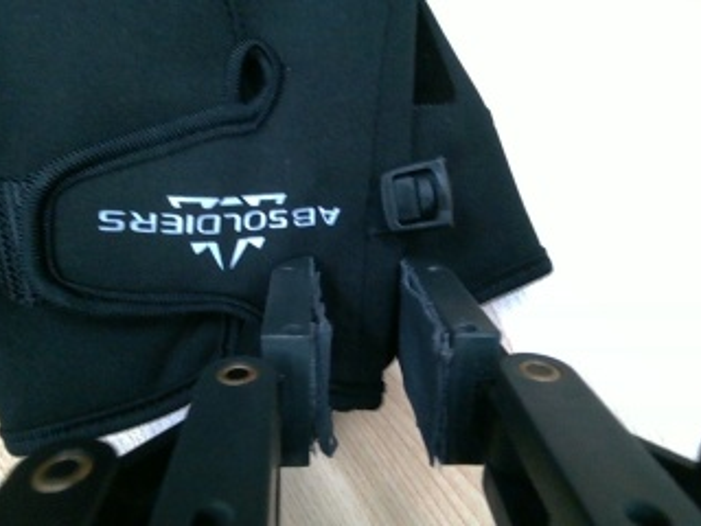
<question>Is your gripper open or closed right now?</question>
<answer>My gripper is open, with a gap between its two jaws.</answer>
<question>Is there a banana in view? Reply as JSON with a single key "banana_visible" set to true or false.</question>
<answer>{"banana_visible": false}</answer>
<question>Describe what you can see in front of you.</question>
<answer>A black fabric item with stitched edges, white lettering and a small black plastic fitting lies on a light wood-grain surface. My two dark gripper jaws, with worn pads on their inner faces, reach in from the bottom of the view. The area to the right is very bright and almost white.</answer>
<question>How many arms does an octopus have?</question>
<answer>An octopus has eight arms.</answer>
<question>which of the small black plastic buckle seen at (417, 196) and the spot at (682, 130) does the camera see from farther away</question>
<answer>spot at (682, 130)</answer>
<question>Measure the small black plastic buckle seen at (417, 196) to the spot at (682, 130), straight line. Measure in centimetres. Number only.</question>
<answer>8.9</answer>
